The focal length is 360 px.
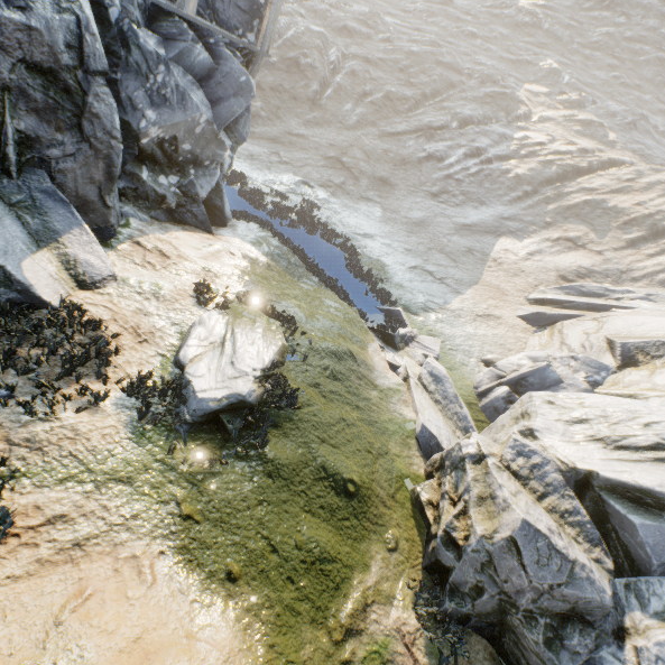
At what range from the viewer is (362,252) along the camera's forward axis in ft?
67.5

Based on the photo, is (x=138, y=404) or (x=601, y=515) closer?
(x=138, y=404)

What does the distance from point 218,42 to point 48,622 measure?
1664 cm

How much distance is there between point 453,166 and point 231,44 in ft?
75.3

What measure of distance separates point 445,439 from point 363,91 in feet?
120

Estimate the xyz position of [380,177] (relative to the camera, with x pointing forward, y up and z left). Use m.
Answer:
(28.56, 12.49, -3.92)

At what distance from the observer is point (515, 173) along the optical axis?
3056 centimetres

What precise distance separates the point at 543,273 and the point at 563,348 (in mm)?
9150

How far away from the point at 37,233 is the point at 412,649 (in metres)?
9.52

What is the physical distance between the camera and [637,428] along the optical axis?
29.1 feet

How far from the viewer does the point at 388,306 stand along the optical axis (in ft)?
55.3

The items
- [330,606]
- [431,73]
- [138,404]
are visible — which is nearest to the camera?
[330,606]

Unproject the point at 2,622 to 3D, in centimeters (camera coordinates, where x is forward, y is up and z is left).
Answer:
(364, -282, 321)

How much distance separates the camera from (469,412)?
12665 millimetres

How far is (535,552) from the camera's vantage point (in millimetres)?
5716

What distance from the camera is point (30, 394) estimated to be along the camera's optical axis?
5.31m

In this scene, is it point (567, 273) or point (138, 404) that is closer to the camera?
point (138, 404)

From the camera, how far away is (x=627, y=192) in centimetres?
3049

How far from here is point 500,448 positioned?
26.5ft

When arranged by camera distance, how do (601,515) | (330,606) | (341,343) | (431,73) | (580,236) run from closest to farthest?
(330,606), (601,515), (341,343), (580,236), (431,73)

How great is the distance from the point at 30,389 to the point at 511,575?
26.1ft

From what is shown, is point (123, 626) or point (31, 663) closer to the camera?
point (31, 663)

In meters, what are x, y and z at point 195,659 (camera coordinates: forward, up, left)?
(4.14, -3.67, 1.53)
